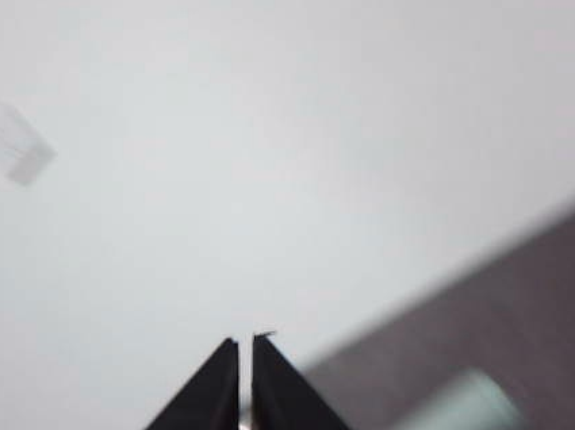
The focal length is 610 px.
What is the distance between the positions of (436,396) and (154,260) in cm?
44.7

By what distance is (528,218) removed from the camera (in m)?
0.74

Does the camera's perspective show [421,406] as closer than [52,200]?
Yes

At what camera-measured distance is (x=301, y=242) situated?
2.697 ft

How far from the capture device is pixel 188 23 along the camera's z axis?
738 millimetres

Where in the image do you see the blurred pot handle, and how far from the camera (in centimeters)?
(448, 423), 33.3 centimeters

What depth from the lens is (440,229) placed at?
77.3 centimetres

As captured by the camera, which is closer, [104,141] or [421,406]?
[421,406]

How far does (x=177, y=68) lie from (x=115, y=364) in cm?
48.0

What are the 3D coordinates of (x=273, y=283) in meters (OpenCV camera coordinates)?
(-0.019, 0.096, 0.853)

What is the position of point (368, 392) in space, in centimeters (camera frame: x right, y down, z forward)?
(9.0, 19.9, 69.2)

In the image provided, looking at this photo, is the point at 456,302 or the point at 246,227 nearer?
the point at 456,302

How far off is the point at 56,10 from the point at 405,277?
1.845 feet

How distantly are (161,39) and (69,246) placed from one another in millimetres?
341

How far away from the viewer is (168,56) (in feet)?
2.49

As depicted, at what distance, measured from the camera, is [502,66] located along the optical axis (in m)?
0.69

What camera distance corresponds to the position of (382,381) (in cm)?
69.1

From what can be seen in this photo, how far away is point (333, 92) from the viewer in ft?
2.43
